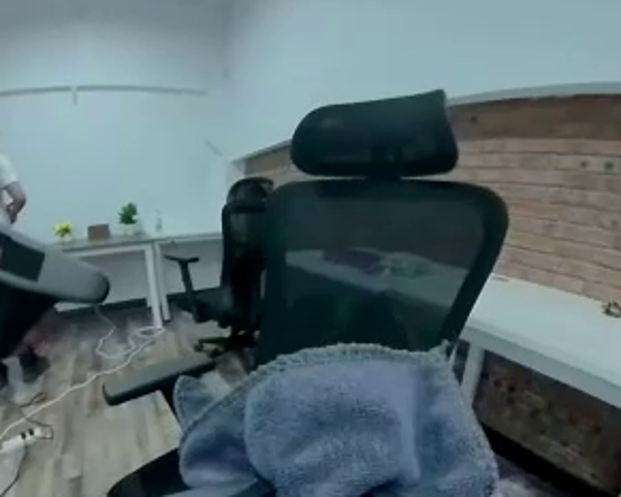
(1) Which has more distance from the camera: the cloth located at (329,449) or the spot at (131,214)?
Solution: the spot at (131,214)
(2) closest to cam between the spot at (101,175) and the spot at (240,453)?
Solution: The nearer one is the spot at (240,453).
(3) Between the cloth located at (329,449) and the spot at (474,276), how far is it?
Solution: The distance is about 468 millimeters.
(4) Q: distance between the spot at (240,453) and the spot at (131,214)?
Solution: 3106 millimeters or so.
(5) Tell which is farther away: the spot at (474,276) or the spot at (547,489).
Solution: the spot at (547,489)
